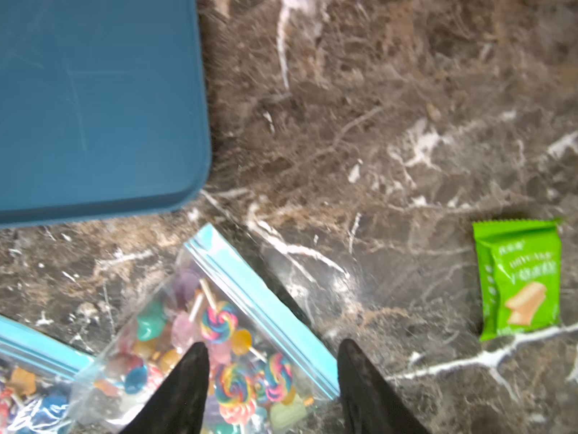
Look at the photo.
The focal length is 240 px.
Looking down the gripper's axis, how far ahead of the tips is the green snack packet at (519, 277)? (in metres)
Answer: Roughly 0.06 m.
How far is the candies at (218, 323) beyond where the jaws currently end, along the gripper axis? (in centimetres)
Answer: 6 cm more.
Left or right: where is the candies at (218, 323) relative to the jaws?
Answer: My answer: left.
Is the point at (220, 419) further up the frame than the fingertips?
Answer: No.
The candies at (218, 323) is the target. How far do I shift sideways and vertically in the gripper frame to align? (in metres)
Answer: You'd move 0.04 m to the left and 0.05 m down.
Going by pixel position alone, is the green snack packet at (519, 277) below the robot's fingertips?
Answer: No.
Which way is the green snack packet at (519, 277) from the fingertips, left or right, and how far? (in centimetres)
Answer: Just about 16 cm to the right.
